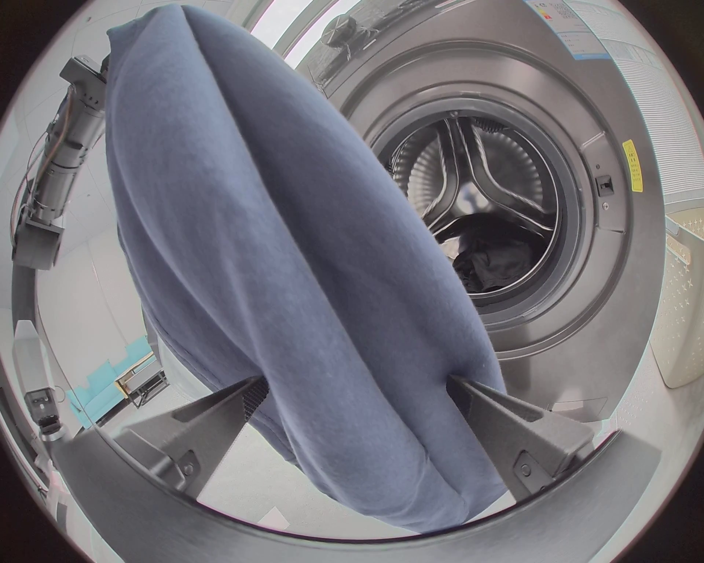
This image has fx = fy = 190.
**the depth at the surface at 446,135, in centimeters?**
36.7 cm

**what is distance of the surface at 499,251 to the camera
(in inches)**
11.7 in

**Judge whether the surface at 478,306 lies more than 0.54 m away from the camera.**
no

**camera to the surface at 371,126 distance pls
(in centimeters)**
21.8 cm

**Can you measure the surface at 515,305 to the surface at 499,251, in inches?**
5.0 in

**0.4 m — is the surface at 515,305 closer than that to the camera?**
yes

